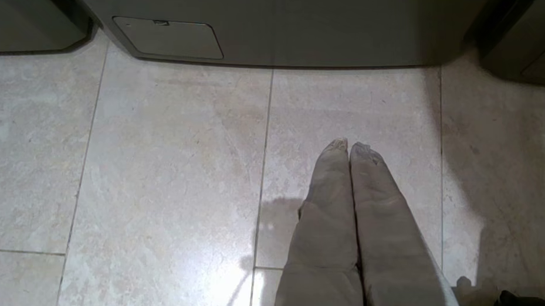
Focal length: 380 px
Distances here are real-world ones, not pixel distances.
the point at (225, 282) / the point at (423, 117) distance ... 18.7in.
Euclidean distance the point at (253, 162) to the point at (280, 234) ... 5.6in.
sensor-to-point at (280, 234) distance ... 27.0in.
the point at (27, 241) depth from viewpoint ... 28.6in.
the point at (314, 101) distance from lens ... 29.4in.
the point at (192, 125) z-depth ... 29.6in.
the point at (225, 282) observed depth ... 26.4in.
